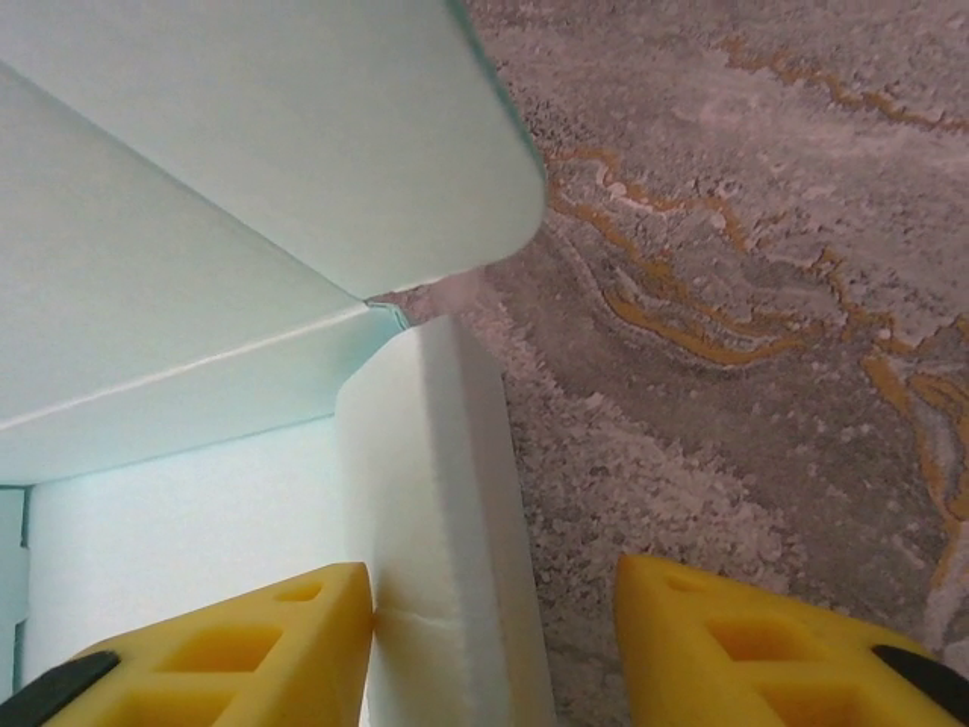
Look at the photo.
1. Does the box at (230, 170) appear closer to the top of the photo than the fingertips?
Yes.
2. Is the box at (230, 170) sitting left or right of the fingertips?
Should be left.
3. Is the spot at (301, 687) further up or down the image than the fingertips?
The spot at (301, 687) is further down in the image.
